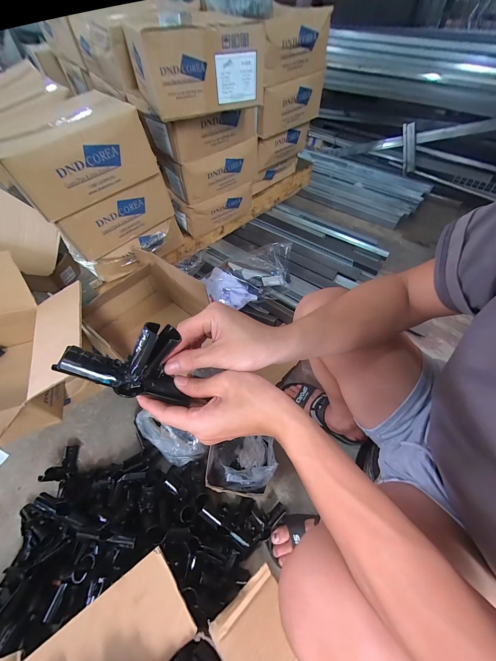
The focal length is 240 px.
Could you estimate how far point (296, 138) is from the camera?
0.991 meters

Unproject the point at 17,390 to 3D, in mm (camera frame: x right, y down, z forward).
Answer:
(-555, 146, 569)

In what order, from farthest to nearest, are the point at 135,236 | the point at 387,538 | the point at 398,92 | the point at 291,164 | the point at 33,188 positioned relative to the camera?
the point at 398,92
the point at 291,164
the point at 135,236
the point at 33,188
the point at 387,538

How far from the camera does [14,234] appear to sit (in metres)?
0.877

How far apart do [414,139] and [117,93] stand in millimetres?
1595

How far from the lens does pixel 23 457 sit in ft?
2.077

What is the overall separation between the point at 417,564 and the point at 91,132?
2.734ft

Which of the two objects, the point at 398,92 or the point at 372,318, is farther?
the point at 398,92

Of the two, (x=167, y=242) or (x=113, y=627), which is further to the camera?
(x=167, y=242)

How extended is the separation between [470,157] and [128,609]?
7.907 ft

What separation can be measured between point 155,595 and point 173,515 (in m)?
0.120

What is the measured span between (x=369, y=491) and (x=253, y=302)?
2.365ft

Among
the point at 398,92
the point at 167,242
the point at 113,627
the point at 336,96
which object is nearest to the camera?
the point at 113,627

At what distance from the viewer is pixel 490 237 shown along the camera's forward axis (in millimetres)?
249

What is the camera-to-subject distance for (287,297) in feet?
2.948

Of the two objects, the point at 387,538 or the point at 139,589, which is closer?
the point at 387,538

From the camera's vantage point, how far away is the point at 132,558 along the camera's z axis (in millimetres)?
450

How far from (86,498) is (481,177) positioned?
237.4cm

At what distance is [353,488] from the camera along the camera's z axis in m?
0.211

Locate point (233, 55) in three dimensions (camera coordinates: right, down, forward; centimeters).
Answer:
(-3.4, -59.9, 54.2)

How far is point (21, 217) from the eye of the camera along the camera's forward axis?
2.788ft

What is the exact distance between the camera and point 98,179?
578 millimetres

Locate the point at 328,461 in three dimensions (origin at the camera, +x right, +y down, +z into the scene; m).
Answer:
(0.073, 0.120, 0.221)
